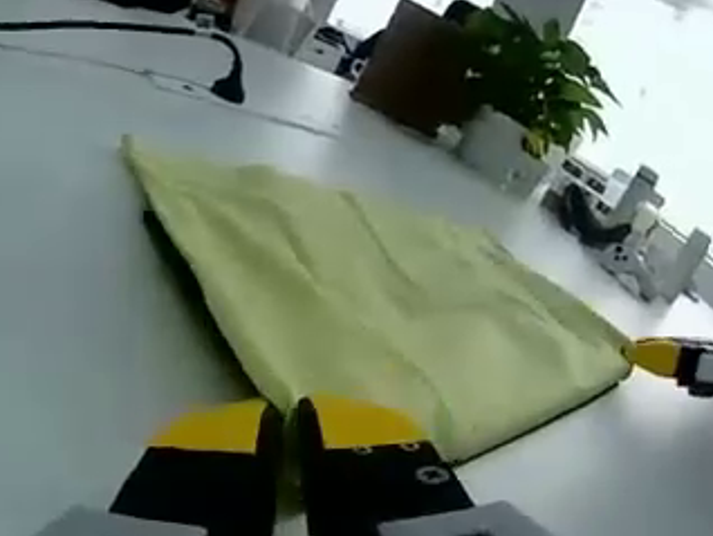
Depth comparison of the yellow garment at [380, 294] and pixel [124, 285]: the farther is the yellow garment at [380, 294].
From where the picture was taken, pixel [539, 290] is about 38.0cm away.
Out of pixel [238, 355] and pixel [424, 75], closest to the camera is pixel [238, 355].
